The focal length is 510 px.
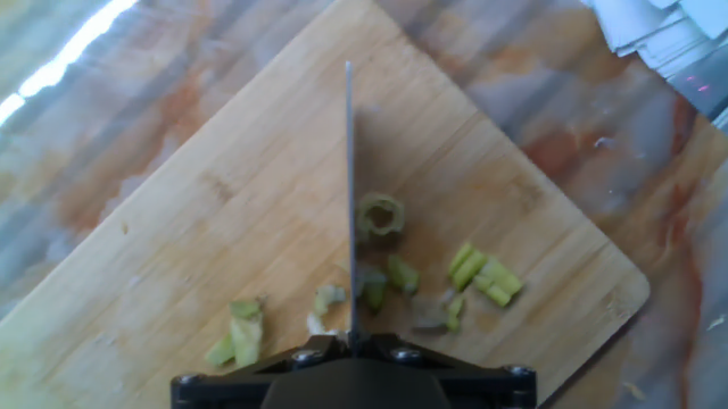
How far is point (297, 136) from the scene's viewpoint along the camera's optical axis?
0.275 m

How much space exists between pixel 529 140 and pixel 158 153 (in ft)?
0.692

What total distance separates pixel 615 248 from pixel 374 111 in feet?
0.491

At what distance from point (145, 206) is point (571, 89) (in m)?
0.245

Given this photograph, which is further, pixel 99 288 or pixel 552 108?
pixel 552 108

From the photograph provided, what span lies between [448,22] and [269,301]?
186 mm

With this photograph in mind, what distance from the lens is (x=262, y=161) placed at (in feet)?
0.902

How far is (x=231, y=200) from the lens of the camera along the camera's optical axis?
0.275m

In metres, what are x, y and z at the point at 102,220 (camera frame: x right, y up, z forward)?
(-0.149, -0.012, 0.291)

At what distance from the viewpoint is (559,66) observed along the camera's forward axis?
294 mm

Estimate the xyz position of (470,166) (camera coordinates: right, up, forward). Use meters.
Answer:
(0.055, 0.018, 0.277)

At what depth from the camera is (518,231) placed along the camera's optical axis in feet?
0.910

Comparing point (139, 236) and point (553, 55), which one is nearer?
point (139, 236)

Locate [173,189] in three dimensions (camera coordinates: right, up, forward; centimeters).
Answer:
(-10.3, 0.6, 27.4)

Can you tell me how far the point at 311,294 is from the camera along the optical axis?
276mm

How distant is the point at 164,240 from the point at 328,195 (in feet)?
0.296

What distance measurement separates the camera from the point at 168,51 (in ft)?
0.958

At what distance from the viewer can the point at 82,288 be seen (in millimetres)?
274

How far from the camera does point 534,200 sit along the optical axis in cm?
27.8

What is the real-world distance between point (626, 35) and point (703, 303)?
0.522ft
